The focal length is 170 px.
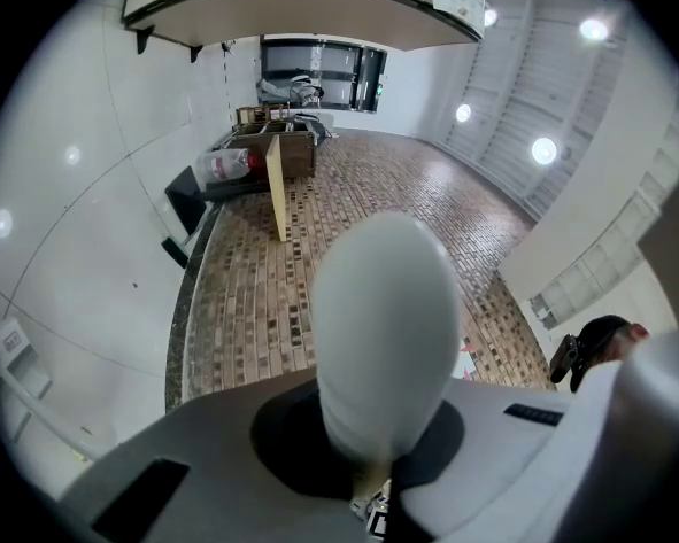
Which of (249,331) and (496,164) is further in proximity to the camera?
(496,164)

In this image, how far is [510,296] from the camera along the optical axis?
109.6 cm

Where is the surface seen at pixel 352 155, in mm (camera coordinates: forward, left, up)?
(2641, -194, 1987)

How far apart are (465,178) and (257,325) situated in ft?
14.110

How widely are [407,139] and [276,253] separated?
587.3 cm

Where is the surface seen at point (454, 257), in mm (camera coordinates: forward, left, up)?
(1307, -981, 121)

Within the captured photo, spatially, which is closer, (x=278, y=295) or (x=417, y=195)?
(x=278, y=295)

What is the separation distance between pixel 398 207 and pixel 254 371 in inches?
71.47

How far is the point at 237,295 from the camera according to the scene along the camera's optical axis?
0.960 metres

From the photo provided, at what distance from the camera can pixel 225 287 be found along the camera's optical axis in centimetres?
98.1

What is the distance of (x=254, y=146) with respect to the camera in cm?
133.2

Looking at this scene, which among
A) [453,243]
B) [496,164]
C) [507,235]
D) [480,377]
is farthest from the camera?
[496,164]

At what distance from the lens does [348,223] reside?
4.734ft

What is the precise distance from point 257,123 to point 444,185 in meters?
2.997

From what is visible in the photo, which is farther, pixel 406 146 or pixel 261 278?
pixel 406 146

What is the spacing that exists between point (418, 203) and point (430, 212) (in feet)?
0.608

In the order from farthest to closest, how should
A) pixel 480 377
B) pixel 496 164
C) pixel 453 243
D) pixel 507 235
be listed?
pixel 496 164, pixel 507 235, pixel 453 243, pixel 480 377

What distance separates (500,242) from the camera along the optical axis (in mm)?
1563

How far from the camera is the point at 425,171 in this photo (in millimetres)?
2599

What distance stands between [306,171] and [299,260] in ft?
3.596

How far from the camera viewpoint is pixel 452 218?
170.3 centimetres

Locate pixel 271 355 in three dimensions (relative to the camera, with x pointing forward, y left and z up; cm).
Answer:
(78.2, 33.8, -41.2)

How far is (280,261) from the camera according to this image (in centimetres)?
114.1
